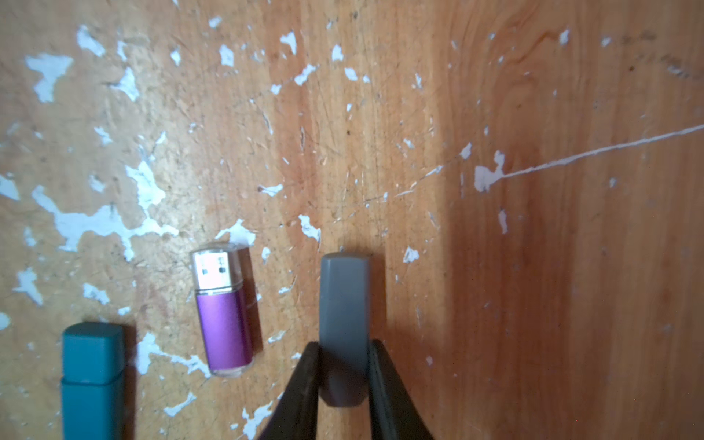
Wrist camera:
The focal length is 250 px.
Q: Let me know whether the purple drive near (224, 327) is farther from the camera than 7.5 cm. Write 1 for yes and 0 for no.
A: 1
Q: How far back from the lens is the surface at (597, 188)?
A: About 11.6 cm
Q: does the camera sit more than 7 cm from the grey usb drive near (345, 304)
Write 1 for yes and 0 for no.
A: 1
Q: Determine whether the capped teal drive near (94, 376) is positioned at a distance of less than 6 cm from the camera. Write 1 for yes and 0 for no.
A: 0
Q: How far is the purple drive near (224, 327) to the capped teal drive near (94, 376)?
A: About 5.3 cm
Q: Tell me the distance from the viewpoint to the surface at (149, 15).
A: About 8.7 cm
Q: Can you measure the surface at (149, 15) to the surface at (336, 184)?
A: About 8.6 cm
